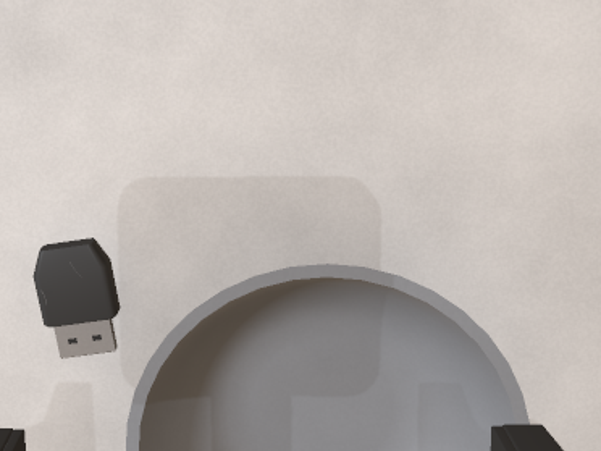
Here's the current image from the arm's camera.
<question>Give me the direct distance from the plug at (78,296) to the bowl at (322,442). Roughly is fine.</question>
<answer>About 7 centimetres.</answer>
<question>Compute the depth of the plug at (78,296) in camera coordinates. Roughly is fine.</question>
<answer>About 23 centimetres.</answer>
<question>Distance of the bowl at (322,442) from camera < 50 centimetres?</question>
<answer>Yes.</answer>
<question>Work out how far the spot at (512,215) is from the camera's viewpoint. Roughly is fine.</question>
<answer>About 23 centimetres.</answer>
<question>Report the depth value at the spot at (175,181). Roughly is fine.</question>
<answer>About 23 centimetres.</answer>
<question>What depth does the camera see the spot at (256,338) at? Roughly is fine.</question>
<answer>About 24 centimetres.</answer>
